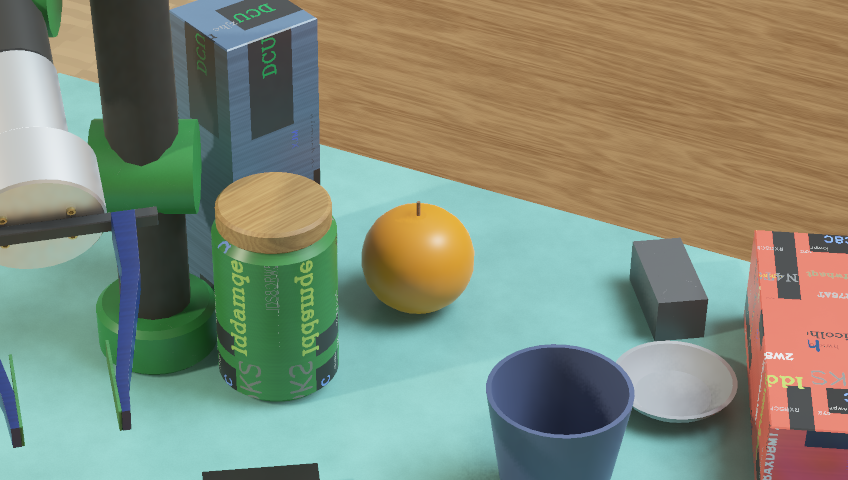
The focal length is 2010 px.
Q: distance between the block at x=668, y=289 and the jar at x=276, y=286?
Answer: 27 centimeters
Estimate how far from the lens the jar at x=276, y=286 is.
Answer: 120 centimeters
Estimate the camera's range to the block at x=668, y=289.
Answer: 131 centimeters
Work out how far the spot at x=567, y=88 is from the bowl at x=678, y=380.
Answer: 57 centimeters
